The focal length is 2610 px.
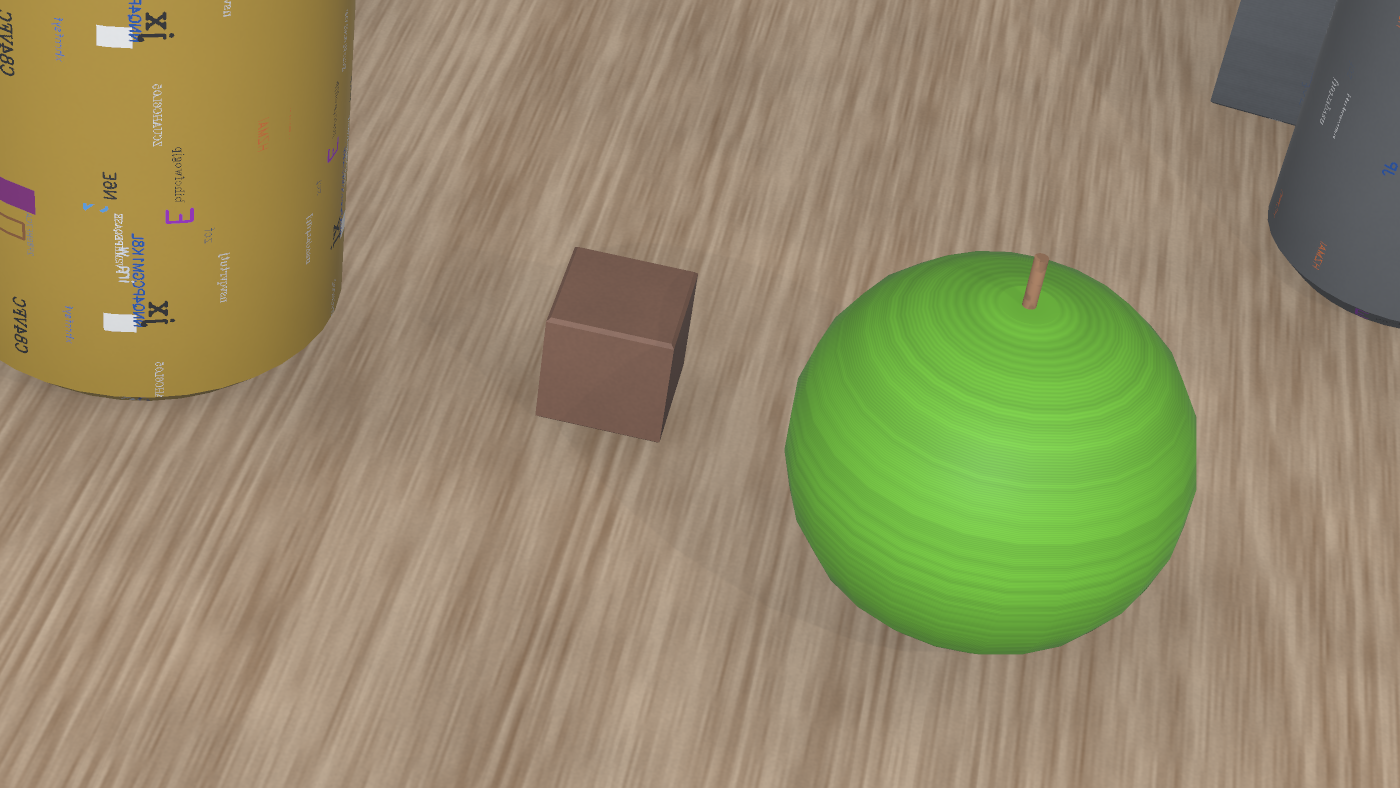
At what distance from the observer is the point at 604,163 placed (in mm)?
577

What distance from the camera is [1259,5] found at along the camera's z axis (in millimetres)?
608

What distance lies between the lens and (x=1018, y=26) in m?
0.644

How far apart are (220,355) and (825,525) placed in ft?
0.400

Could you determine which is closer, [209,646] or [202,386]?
[209,646]

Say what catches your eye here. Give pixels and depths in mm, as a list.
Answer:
- block [615,344]: 493 mm

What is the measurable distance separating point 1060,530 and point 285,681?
134 millimetres

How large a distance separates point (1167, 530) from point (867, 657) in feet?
0.197

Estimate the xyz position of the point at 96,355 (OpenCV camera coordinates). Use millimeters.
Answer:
(-112, -7, 482)

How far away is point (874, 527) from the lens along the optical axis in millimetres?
439

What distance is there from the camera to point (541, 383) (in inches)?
19.78

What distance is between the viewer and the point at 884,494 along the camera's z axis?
1.432ft

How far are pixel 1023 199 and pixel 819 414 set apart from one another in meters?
0.156

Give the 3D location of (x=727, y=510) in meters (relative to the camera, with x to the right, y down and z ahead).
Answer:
(0.005, 0.022, 0.495)

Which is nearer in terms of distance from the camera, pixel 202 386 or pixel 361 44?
pixel 202 386

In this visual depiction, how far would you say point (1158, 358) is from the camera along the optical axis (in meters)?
0.449

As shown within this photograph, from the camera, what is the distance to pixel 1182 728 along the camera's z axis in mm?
466

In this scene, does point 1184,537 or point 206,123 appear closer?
point 206,123
